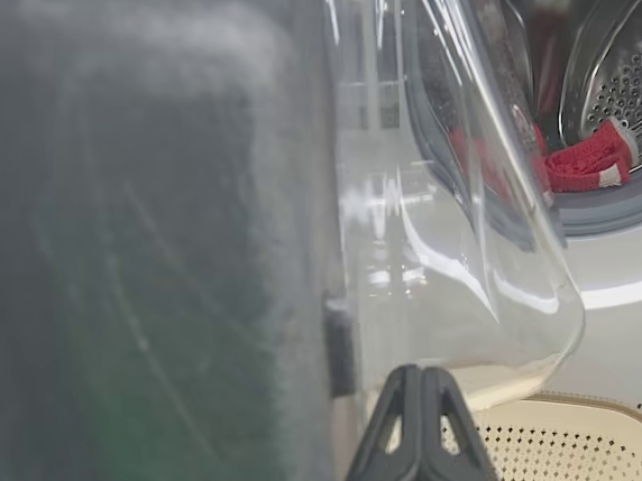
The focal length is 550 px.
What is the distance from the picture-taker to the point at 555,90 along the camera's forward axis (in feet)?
2.397

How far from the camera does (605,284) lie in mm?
488

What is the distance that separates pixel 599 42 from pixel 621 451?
51.4 cm

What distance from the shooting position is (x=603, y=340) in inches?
19.85

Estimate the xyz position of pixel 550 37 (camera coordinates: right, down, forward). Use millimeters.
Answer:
(294, -262, 703)

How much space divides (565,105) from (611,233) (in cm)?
33.1

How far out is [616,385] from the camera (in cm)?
53.3

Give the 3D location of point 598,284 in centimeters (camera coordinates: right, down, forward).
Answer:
(26.5, 3.9, 49.1)

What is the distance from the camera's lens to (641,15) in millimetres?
659

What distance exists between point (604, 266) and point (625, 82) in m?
0.344

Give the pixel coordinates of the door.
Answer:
(86, 285)

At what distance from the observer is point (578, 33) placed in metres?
0.691

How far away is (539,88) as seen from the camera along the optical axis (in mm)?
729

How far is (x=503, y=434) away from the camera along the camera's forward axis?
52.7 centimetres
